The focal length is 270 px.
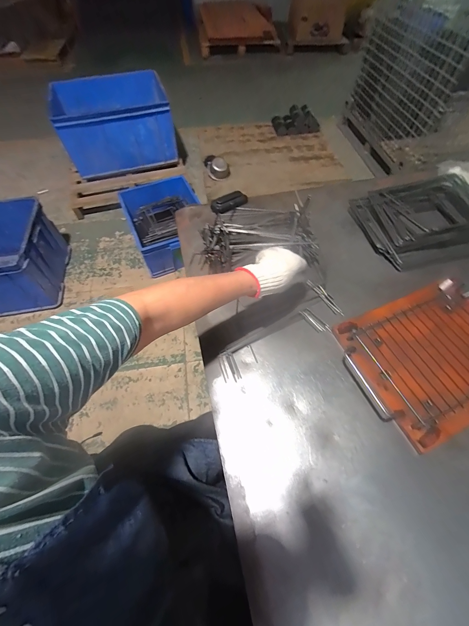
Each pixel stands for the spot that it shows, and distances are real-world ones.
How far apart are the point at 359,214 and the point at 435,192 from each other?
0.759 feet

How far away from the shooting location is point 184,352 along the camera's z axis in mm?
1299

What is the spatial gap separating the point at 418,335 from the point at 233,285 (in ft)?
1.279

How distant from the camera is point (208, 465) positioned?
56.1cm

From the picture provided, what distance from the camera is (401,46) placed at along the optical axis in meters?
1.685

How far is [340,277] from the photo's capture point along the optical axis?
61.6cm

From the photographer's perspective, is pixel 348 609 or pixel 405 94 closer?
pixel 348 609

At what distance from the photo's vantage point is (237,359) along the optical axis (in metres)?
0.529

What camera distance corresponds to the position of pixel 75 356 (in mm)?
249

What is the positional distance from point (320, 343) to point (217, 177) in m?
1.599

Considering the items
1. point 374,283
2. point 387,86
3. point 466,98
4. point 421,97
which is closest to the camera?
point 374,283

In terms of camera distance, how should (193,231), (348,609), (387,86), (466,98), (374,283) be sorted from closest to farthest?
(348,609), (374,283), (193,231), (466,98), (387,86)

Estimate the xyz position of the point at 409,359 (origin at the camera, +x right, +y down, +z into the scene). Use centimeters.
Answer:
(32.9, 8.8, 50.7)

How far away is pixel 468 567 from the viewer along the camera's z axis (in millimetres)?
361

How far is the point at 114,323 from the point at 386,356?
18.64 inches

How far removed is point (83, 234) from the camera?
68.65 inches

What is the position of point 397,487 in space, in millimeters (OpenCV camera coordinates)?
(248, 264, 410)

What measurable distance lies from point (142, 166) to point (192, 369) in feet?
5.024

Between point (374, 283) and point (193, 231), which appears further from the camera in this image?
point (193, 231)

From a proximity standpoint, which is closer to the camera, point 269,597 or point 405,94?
point 269,597

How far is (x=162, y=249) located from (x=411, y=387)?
1246 millimetres

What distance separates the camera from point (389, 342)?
0.525 m

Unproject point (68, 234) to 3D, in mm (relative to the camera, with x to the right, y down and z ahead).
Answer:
(-1077, -511, 1754)
